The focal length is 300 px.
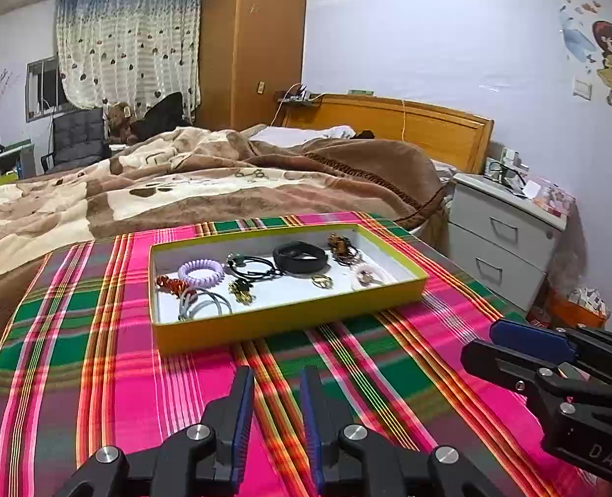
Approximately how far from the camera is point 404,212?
0.856 m

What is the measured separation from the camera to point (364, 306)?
28.5cm

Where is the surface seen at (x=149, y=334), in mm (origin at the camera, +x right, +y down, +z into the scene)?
(-136, 72, 230)

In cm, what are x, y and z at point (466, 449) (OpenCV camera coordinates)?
(12.0, 13.6, 15.7)

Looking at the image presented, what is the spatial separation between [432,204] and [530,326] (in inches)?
32.12

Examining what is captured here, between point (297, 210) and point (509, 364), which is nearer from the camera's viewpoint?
point (509, 364)

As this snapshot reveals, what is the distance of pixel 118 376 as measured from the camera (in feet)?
0.598

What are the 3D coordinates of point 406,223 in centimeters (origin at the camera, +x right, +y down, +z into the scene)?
(28.7, -7.8, 83.4)

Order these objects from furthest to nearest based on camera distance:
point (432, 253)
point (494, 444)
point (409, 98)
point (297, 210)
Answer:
point (409, 98) → point (297, 210) → point (432, 253) → point (494, 444)

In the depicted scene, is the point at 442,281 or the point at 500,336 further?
the point at 442,281

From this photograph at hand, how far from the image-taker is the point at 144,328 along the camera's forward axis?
23.5 cm

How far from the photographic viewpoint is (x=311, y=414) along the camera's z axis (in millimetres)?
82

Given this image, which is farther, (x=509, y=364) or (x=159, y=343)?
(x=159, y=343)

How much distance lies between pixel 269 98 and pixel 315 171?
4.045 feet

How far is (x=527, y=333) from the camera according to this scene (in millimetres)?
140

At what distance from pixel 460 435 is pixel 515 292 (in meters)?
0.835

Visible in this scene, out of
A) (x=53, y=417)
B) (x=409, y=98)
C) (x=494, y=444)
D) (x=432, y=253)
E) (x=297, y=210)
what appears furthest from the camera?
(x=409, y=98)

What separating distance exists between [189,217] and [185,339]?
48.4cm

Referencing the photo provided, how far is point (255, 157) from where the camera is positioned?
4.054 ft

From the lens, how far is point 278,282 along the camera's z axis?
0.324 meters

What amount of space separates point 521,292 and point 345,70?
1.632 m

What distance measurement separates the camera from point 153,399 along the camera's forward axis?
6.76 inches

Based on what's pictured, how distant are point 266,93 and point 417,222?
1.634 metres
